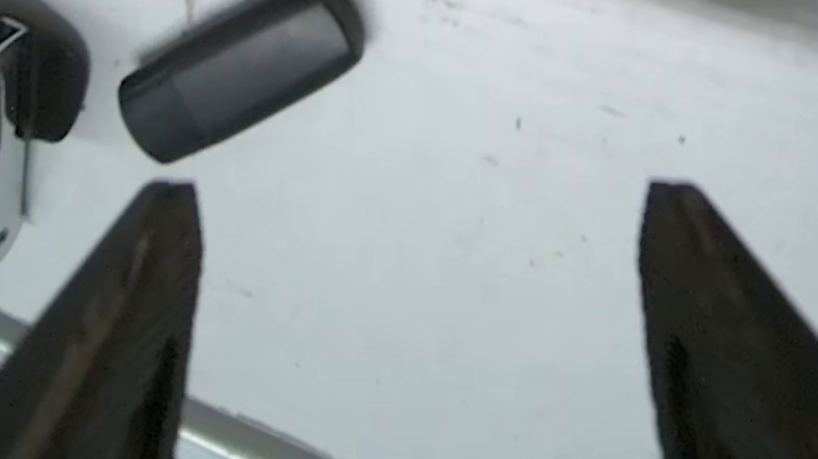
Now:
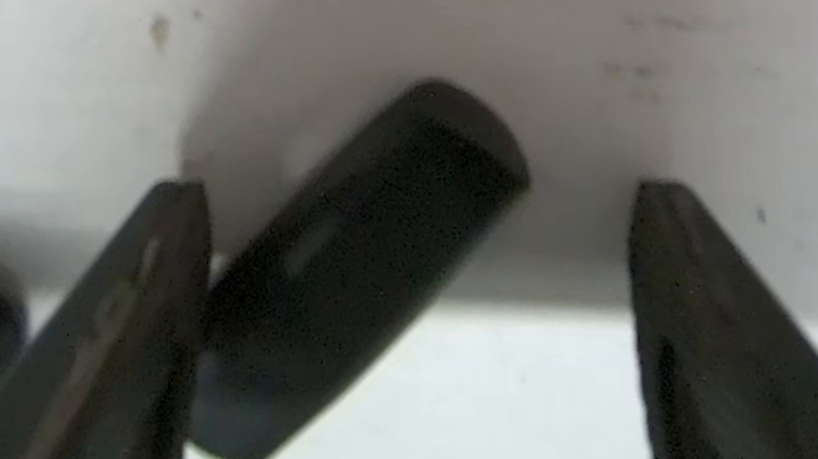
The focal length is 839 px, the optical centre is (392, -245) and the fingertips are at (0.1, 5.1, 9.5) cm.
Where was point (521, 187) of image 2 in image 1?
[370, 40]
